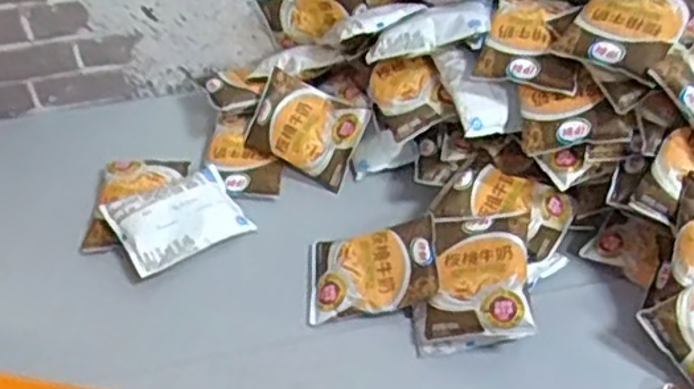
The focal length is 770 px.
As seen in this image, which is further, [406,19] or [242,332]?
[406,19]

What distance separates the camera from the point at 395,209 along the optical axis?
84.3cm

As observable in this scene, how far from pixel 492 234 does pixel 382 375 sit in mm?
166

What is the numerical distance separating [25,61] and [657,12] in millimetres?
690

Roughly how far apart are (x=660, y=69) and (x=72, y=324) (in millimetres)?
586

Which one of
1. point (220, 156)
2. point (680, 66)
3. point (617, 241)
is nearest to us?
point (680, 66)

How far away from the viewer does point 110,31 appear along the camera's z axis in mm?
907

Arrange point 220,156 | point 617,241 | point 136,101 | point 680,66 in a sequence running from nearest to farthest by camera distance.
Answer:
point 680,66, point 617,241, point 220,156, point 136,101

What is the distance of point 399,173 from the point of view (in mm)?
858

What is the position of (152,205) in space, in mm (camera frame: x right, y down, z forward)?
(-201, 12, 805)

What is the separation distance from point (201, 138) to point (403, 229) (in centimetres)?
31.2

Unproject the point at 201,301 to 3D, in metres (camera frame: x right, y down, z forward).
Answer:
(-0.140, 0.103, 0.749)

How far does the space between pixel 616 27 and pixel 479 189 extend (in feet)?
0.649

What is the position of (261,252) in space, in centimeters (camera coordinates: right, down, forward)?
(-8.8, 5.9, 79.8)

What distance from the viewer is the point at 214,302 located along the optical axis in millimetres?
750

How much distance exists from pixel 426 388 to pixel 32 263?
16.41 inches

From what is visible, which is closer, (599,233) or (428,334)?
(428,334)

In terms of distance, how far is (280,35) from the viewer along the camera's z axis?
929mm

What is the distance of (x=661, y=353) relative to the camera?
675 mm

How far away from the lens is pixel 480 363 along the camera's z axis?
0.701 m

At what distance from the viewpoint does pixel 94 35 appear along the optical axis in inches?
35.70

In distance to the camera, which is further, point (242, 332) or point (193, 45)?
point (193, 45)

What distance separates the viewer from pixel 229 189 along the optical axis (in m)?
0.853
